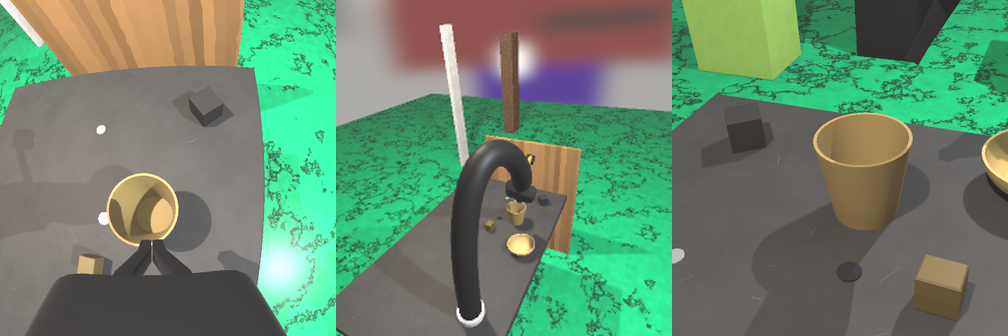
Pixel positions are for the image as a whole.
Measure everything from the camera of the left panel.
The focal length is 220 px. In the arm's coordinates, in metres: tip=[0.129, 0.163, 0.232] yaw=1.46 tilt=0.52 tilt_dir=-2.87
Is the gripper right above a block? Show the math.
Block: pixel (90, 264)
Spot straight below the gripper: (172, 240)
Gap right in the image ≈ -0.119 m
Gap up in the image ≈ -0.035 m
Image right, in the arm's axes = (cos(yaw), sin(yaw)) = (cos(1.46), sin(1.46)) = (0.111, 0.994)
Image up, in the arm's axes = (-sin(yaw), cos(yaw)) = (-0.994, 0.111)
Move = gap right × image right + gap up × image up = -0.119 × (0.111, 0.994) + (-0.035) × (-0.994, 0.111) = (0.022, -0.122) m
Goal = tip + move = (0.129, 0.163) + (0.022, -0.122) = (0.151, 0.041) m
Distance to move = √(0.022² + (-0.122)²) = 0.124 m
Lined up (within 0.02 m)? 0.124 ≥ 0.02, so no
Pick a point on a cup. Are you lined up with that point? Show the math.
Cup: pixel (142, 208)
Spot straight below the gripper: (172, 240)
Gap right in the image ≈ -0.045 m
Gap up in the image ≈ 0.050 m
Image right, in the arm's axes = (cos(yaw), sin(yaw)) = (cos(1.46), sin(1.46)) = (0.111, 0.994)
Image up, in the arm's axes = (-sin(yaw), cos(yaw)) = (-0.994, 0.111)
Move = gap right × image right + gap up × image up = -0.045 × (0.111, 0.994) + 0.050 × (-0.994, 0.111) = (-0.055, -0.039) m
Goal = tip + move = (0.129, 0.163) + (-0.055, -0.039) = (0.074, 0.124) m
Distance to move = √((-0.055)² + (-0.039)²) = 0.067 m
Lined up (within 0.02 m)? 0.067 ≥ 0.02, so no
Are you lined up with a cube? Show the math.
Cube: pixel (206, 105)
Spot straight below the gripper: (172, 240)
Gap right in the image ≈ 0.070 m
Gap up in the image ≈ 0.196 m
Image right, in the arm's axes = (cos(yaw), sin(yaw)) = (cos(1.46), sin(1.46)) = (0.111, 0.994)
Image up, in the arm's axes = (-sin(yaw), cos(yaw)) = (-0.994, 0.111)
Move = gap right × image right + gap up × image up = 0.070 × (0.111, 0.994) + 0.196 × (-0.994, 0.111) = (-0.187, 0.091) m
Goal = tip + move = (0.129, 0.163) + (-0.187, 0.091) = (-0.058, 0.254) m
Distance to move = √((-0.187)² + 0.091²) = 0.208 m
Lined up (within 0.02 m)? 0.208 ≥ 0.02, so no
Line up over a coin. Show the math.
Coin: pixel (103, 218)
Spot straight below the gripper: (172, 240)
Gap right in the image ≈ -0.113 m
Gap up in the image ≈ 0.037 m
Image right, in the arm's axes = (cos(yaw), sin(yaw)) = (cos(1.46), sin(1.46)) = (0.111, 0.994)
Image up, in the arm's axes = (-sin(yaw), cos(yaw)) = (-0.994, 0.111)
Move = gap right × image right + gap up × image up = -0.113 × (0.111, 0.994) + 0.037 × (-0.994, 0.111) = (-0.049, -0.108) m
Goal = tip + move = (0.129, 0.163) + (-0.049, -0.108) = (0.080, 0.055) m
Distance to move = √((-0.049)² + (-0.108)²) = 0.119 m
Lined up to begin with (within 0.02 m)? 0.119 ≥ 0.02, so no
